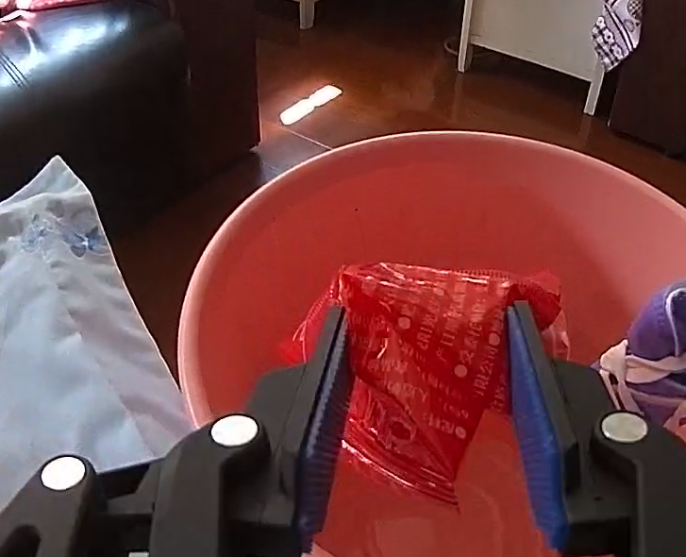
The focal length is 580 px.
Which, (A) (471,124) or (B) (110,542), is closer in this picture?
(B) (110,542)

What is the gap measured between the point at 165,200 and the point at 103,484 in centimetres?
98.8

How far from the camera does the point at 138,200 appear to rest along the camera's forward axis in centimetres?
95.3

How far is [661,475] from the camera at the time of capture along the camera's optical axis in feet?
0.22

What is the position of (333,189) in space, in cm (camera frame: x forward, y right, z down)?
(26.3, -0.4, -4.0)

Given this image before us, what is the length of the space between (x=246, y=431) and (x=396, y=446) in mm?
52

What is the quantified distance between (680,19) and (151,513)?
48.37 inches

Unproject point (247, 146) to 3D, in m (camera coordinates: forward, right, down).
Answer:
(1.133, -0.194, -0.256)

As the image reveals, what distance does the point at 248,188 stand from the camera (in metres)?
1.09

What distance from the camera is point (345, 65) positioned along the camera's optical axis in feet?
4.79

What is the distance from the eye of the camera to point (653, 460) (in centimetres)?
7.1

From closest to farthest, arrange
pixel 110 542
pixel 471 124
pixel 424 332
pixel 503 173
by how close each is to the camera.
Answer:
1. pixel 110 542
2. pixel 424 332
3. pixel 503 173
4. pixel 471 124

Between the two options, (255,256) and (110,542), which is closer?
(110,542)

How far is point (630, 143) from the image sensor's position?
1.19 metres

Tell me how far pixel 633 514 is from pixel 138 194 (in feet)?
3.21

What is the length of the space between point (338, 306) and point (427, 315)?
0.02 metres

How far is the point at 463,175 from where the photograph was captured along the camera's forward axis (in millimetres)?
280

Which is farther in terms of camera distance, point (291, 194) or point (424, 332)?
point (291, 194)

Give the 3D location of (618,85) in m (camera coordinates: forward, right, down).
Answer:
(1.129, 0.605, -0.416)

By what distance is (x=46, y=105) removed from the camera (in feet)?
2.33

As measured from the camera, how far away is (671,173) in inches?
43.87

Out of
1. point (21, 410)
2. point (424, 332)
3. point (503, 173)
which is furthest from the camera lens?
point (503, 173)

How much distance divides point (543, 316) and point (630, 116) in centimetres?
123.9
